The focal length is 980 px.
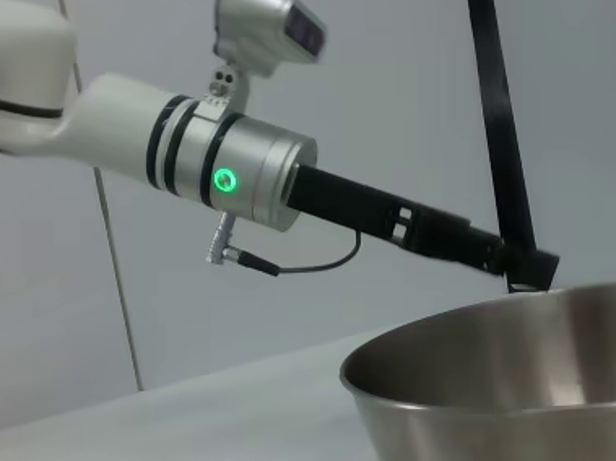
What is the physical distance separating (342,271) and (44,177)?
0.278 meters

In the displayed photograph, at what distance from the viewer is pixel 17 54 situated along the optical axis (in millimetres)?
558

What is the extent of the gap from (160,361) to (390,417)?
0.466 meters

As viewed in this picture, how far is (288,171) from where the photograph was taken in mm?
546

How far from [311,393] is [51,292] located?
0.231 meters

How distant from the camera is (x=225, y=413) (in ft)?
2.507

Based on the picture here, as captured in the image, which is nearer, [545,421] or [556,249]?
[545,421]

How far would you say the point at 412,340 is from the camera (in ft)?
1.734

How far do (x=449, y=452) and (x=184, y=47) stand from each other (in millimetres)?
538

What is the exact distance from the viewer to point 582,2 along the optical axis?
32.69 inches

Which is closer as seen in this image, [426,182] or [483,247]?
[483,247]

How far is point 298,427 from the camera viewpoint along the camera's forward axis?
70.0 centimetres

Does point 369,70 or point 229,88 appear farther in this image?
point 369,70

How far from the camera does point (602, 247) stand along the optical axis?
34.51 inches

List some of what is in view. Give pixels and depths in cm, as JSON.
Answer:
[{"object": "bowl", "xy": [608, 440], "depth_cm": 36.3}]

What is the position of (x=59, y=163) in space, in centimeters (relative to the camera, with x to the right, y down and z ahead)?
(-20.3, -5.5, 81.0)

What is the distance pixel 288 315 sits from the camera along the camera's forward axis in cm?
89.2

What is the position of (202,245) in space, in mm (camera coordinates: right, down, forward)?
(-92, 14, 858)
